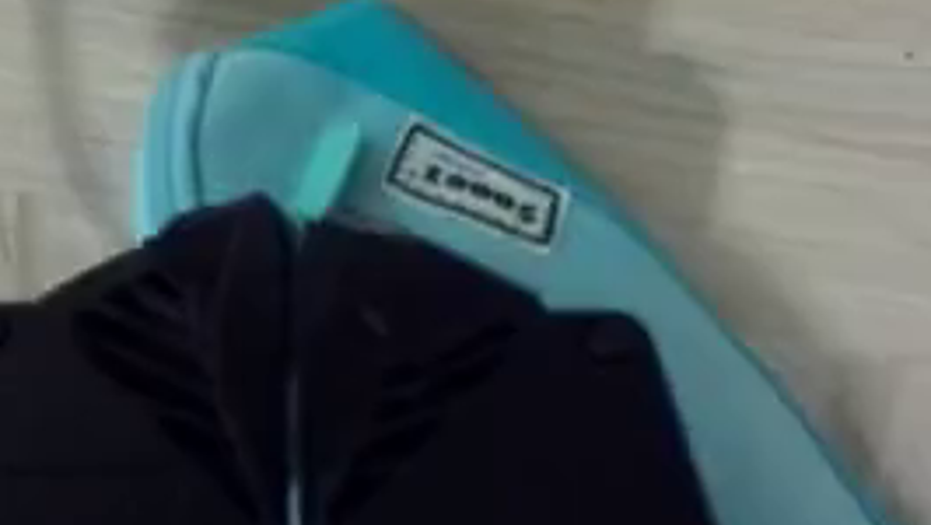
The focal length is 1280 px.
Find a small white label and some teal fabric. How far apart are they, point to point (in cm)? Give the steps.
Small white label: at (446, 176), depth ≈ 24.0 cm
Teal fabric: at (344, 75), depth ≈ 24.7 cm
Offset in the image plane ≈ 2.7 cm
Depth offset = 24.7 - 24.0 = 0.7 cm
Total distance = √(offset in the image plane² + depth offset²) = √(2.7² + 0.7²) = 2.8 cm
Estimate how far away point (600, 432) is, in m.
0.151
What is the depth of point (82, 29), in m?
0.284
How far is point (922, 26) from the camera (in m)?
0.263
